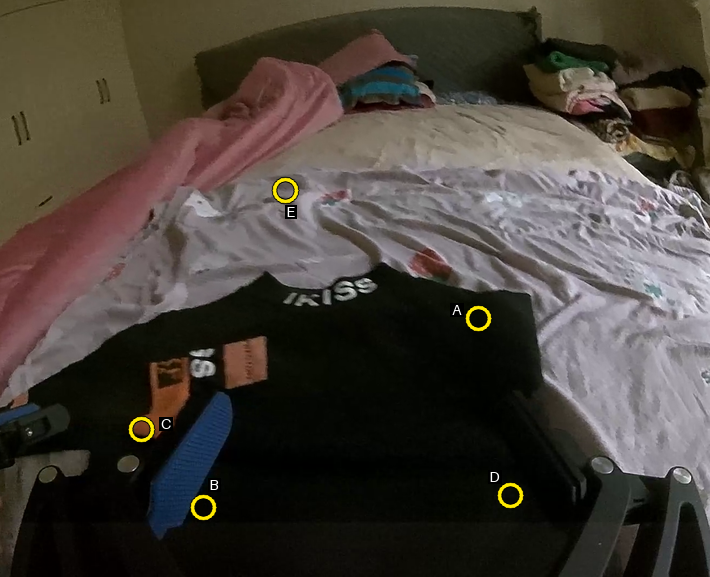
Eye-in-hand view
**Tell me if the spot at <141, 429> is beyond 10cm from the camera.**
Yes

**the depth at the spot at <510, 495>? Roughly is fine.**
16cm

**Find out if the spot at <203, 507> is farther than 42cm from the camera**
No

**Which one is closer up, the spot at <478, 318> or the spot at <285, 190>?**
The spot at <478, 318>

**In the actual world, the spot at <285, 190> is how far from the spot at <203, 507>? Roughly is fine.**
57cm

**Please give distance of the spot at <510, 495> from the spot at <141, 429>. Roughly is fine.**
28cm

